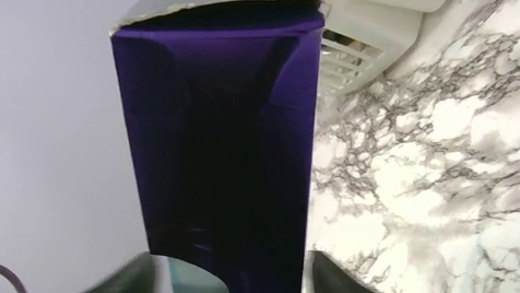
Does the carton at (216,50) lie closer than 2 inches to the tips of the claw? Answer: no
